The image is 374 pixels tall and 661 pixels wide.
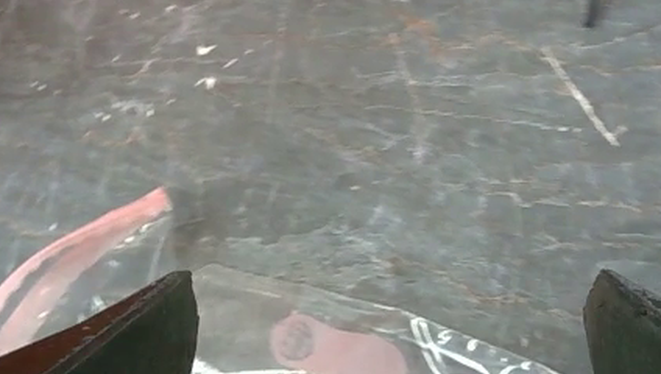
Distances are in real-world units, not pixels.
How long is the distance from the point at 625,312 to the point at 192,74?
0.356m

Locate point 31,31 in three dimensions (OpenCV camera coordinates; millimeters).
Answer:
(-205, -107, 491)

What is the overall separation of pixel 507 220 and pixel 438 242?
37 millimetres

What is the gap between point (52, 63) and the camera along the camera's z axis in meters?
0.474

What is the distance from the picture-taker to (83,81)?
1.507 feet

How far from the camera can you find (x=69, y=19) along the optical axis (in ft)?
1.588

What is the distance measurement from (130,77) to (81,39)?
5.4 centimetres

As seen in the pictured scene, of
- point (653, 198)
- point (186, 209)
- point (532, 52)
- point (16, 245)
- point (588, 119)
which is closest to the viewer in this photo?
point (653, 198)

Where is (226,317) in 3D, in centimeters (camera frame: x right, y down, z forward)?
(-5.4, 7.0, 36.6)

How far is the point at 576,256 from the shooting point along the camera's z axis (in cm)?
31.8

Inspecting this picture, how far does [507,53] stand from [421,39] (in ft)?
0.167

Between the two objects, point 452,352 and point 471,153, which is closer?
point 452,352

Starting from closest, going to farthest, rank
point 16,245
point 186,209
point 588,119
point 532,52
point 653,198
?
point 653,198 → point 588,119 → point 532,52 → point 186,209 → point 16,245

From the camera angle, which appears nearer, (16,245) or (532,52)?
(532,52)

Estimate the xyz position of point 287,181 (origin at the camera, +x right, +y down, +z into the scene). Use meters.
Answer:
(-0.023, -0.003, 0.384)

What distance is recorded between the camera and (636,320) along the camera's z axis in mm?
112

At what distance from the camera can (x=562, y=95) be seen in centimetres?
34.9

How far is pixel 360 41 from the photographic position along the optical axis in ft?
1.318

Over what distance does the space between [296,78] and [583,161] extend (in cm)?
17.3

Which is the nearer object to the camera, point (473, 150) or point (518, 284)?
point (518, 284)

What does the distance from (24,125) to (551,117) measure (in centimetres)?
33.5

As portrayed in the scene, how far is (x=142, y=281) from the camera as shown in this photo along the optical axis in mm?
389

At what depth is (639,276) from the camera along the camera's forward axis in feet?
1.001
